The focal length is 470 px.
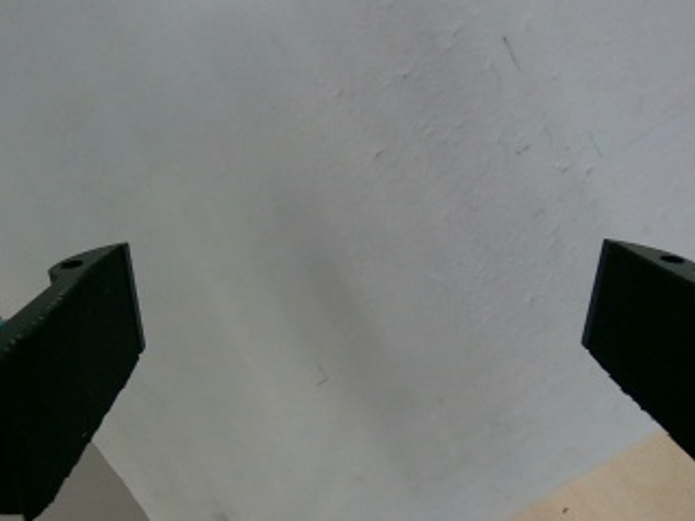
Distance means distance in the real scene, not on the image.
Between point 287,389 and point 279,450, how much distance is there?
28 mm

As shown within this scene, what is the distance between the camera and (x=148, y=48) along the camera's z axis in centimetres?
18.0

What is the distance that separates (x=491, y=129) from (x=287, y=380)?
13.7 cm

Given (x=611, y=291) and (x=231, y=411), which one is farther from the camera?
(x=231, y=411)

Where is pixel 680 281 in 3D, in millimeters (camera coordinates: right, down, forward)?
(53, 3, 78)

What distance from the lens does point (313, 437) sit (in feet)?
0.677

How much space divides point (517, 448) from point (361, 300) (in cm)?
9.9

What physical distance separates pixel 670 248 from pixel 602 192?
4.0 centimetres

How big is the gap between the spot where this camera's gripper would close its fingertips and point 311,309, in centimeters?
9.0

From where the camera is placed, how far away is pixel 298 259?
0.646ft

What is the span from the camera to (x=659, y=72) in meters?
0.205

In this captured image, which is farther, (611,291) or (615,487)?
(615,487)

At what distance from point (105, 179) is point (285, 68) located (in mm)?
85

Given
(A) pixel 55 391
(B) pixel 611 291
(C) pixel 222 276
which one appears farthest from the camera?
(C) pixel 222 276

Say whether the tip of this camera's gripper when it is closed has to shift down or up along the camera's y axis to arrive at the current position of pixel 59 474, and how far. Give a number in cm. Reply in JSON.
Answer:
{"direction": "down", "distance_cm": 2.6}

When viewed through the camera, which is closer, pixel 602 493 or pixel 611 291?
pixel 611 291

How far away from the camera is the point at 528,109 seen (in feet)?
0.659

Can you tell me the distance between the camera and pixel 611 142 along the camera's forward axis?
0.207m

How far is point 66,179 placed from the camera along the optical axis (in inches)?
7.18

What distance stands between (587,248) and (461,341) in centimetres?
6.8

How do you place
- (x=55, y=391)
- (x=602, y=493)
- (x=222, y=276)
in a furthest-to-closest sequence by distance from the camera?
(x=602, y=493)
(x=222, y=276)
(x=55, y=391)

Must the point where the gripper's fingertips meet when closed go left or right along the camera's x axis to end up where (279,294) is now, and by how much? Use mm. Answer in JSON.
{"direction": "left", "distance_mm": 30}

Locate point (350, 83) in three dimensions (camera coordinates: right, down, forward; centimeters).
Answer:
(0.1, -7.2, 19.1)

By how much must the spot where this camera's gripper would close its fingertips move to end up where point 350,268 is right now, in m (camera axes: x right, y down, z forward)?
(0.000, -0.003, 0.087)

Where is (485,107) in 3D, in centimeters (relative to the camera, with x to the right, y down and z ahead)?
(5.6, -6.3, 19.9)

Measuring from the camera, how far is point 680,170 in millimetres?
211

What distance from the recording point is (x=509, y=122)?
0.201 m
